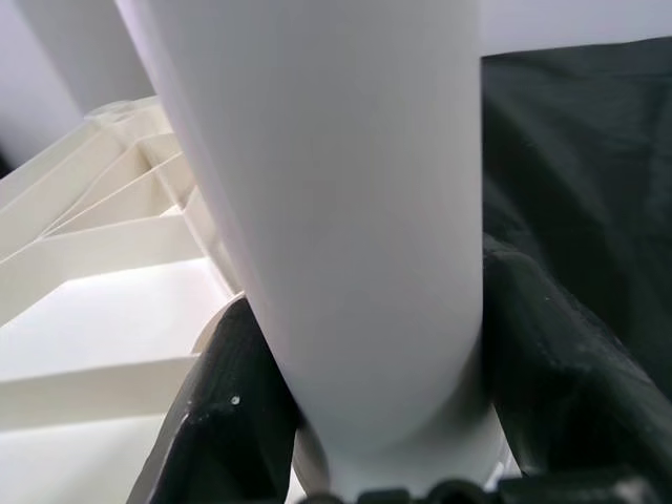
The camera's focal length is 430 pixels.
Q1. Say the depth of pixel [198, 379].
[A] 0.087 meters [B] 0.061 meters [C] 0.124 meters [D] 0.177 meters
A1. B

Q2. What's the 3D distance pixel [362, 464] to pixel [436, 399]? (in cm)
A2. 1.8 centimeters.

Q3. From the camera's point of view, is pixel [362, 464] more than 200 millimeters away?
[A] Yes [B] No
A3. B

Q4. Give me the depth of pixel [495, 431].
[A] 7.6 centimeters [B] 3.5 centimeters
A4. A

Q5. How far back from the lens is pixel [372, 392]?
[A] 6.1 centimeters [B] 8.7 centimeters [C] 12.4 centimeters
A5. A

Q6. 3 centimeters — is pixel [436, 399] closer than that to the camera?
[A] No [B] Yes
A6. A

